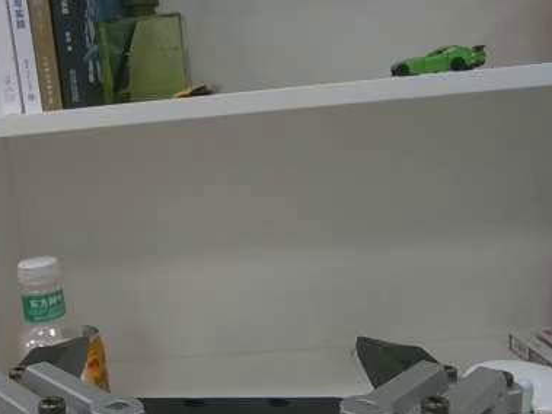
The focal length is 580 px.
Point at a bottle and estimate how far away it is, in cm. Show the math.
Location: (144, 59)
Endpoints: (101, 47), (185, 40)
Span in the image = √((185 - 101)² + (47 - 40)²) = 84 px
Actual span ≈ 8.9 cm
Depth = focal length × actual span / span in the image = 580 × 8.9 / 84 = 61.5 cm
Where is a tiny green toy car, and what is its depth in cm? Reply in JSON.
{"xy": [446, 59], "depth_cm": 51.4}
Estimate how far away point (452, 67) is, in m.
0.512
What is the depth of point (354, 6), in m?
0.695
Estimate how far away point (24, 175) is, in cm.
76.1
